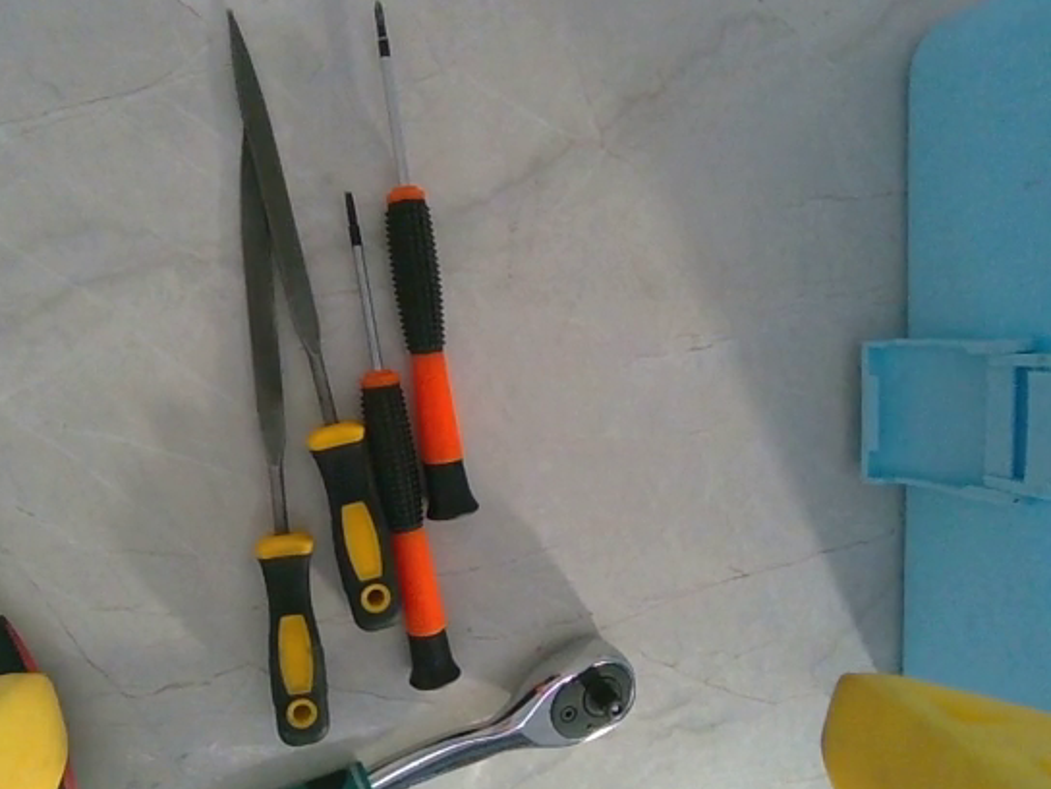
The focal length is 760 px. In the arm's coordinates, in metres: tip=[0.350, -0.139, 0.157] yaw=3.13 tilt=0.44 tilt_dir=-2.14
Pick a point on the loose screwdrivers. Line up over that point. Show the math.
Loose screwdrivers: at (420, 329)
Where the gripper would land: (332, 521)
Gap right in the picture ~ 0.026 m
Gap up in the picture ~ 0.053 m
Picture right, in the arm's axes = (cos(yaw), sin(yaw)) = (cos(3.13), sin(3.13)) = (-1.000, 0.012)
Picture up, in the arm's axes = (-sin(yaw), cos(yaw)) = (-0.012, -1.000)
Move = gap right * picture right + gap up * picture up = 0.026 * (-1.000, 0.012) + 0.053 * (-0.012, -1.000) = (-0.027, -0.053) m
Goal = tip + move = (0.350, -0.139) + (-0.027, -0.053) = (0.323, -0.192) m
Distance to move = sqrt((-0.027)**2 + (-0.053)**2) = 0.059 m
Lined up to begin with (within 0.02 m)? 0.059 >= 0.02, so no
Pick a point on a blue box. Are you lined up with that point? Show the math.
Blue box: at (990, 252)
Where the gripper would land: (332, 521)
Gap right in the picture ~ 0.193 m
Gap up in the picture ~ 0.075 m
Picture right, in the arm's axes = (cos(yaw), sin(yaw)) = (cos(3.13), sin(3.13)) = (-1.000, 0.012)
Picture up, in the arm's axes = (-sin(yaw), cos(yaw)) = (-0.012, -1.000)
Move = gap right * picture right + gap up * picture up = 0.193 * (-1.000, 0.012) + 0.075 * (-0.012, -1.000) = (-0.194, -0.073) m
Goal = tip + move = (0.350, -0.139) + (-0.194, -0.073) = (0.156, -0.212) m
Distance to move = sqrt((-0.194)**2 + (-0.073)**2) = 0.207 m
Lined up (within 0.02 m)? 0.207 >= 0.02, so no
